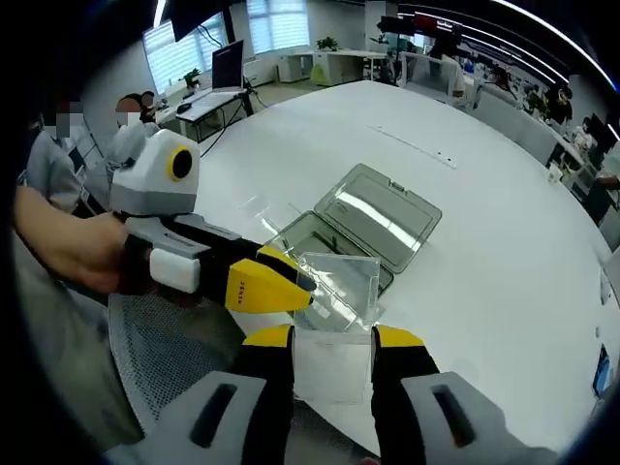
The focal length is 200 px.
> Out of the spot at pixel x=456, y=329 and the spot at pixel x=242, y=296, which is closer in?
The spot at pixel x=242, y=296.
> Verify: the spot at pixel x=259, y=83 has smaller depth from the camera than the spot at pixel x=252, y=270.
No.
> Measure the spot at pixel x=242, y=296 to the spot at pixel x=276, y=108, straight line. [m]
0.855 metres.
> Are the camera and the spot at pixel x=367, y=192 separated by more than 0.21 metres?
Yes.
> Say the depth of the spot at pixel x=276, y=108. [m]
0.722 metres.
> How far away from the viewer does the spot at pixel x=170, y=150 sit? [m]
0.101 metres.
